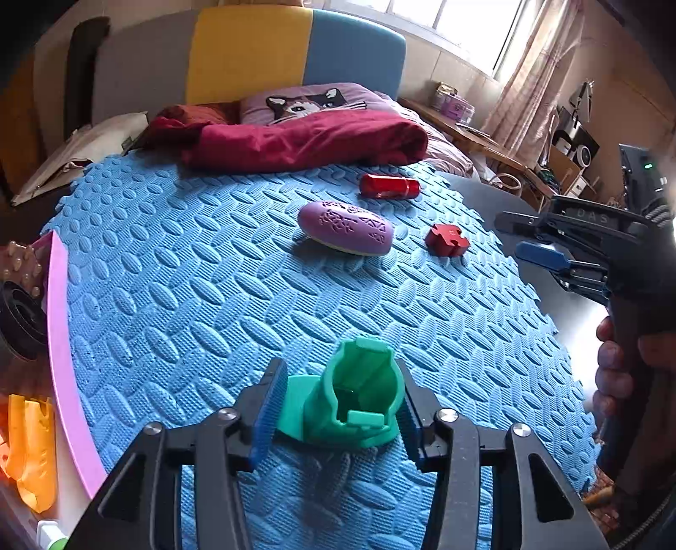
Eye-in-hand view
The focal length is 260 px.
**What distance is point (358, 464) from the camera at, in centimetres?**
~11.4 centimetres

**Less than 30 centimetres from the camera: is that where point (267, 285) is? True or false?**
True

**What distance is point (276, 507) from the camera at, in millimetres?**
~92 millimetres

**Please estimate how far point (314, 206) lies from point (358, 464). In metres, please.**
~0.171 metres

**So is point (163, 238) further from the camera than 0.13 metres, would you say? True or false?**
True

